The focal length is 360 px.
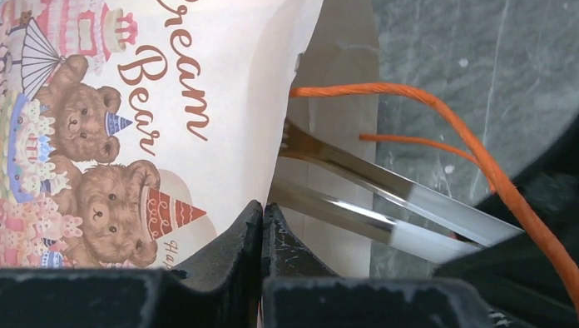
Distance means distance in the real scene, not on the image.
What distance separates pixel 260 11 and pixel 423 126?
0.205 meters

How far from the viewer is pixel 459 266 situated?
0.176m

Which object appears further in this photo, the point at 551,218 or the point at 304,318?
the point at 551,218

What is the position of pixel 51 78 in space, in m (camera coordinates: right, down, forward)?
(-0.144, -0.052, 0.211)

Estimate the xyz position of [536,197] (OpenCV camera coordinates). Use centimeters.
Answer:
(12.0, 1.6, 17.7)

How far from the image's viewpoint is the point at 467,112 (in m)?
0.322

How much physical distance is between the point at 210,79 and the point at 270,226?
102 mm

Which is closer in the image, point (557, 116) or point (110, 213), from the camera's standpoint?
point (110, 213)

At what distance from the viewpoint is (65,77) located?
0.684ft

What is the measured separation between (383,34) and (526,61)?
0.414ft

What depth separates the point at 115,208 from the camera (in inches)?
8.02

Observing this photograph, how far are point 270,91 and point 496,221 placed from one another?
137 millimetres

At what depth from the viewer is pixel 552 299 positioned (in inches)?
6.08

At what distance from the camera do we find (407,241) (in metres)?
0.188

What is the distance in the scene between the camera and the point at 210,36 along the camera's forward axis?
0.184m

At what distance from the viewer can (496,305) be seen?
0.561 feet

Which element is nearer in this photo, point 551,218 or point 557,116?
point 551,218

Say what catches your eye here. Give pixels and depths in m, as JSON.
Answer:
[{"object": "paper bag", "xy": [94, 88], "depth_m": 0.205}]
